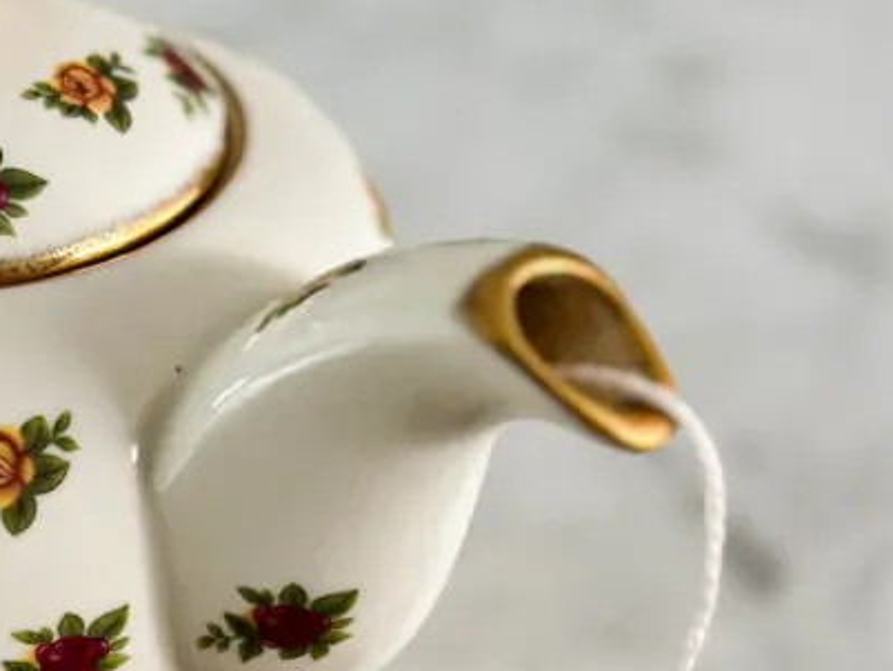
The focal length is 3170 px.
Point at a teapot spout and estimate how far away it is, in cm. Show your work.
Pixel: (369, 452)
Endpoints: (174, 629), (583, 261)
Size in the image = √((583 - 174)² + (629 - 261)²) = 550 px
Real size ≈ 7.6 cm
Depth = focal length · real size / size in the image = 3170 · 7.6 / 550 = 43.8 cm
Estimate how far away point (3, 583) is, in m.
0.446
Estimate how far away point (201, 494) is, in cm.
44.6
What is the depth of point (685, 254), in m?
0.688
